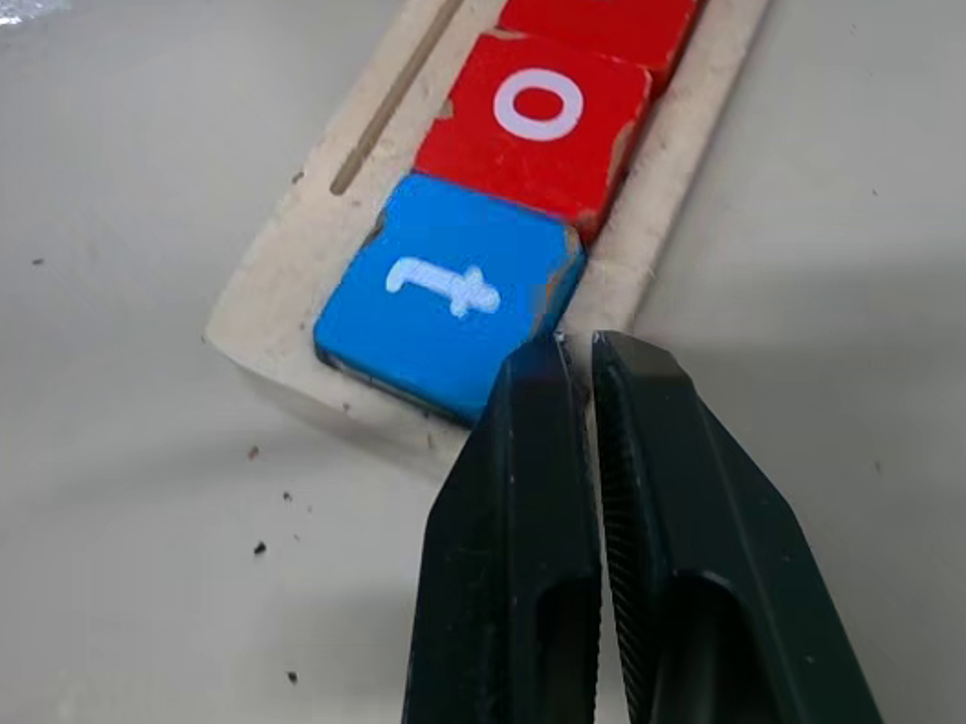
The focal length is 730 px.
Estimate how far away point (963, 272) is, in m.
0.122
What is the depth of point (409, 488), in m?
0.115
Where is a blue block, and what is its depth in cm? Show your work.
Position in the image: (466, 274)
Opposite edges: (401, 393), (497, 201)
Apparent size = √((497 − 401)² + (393 − 201)²) = 215 px
Actual size ≈ 3.2 cm
Depth = focal length × actual size / apparent size = 730 × 3.2 / 215 = 10.9 cm
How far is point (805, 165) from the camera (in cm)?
12.7
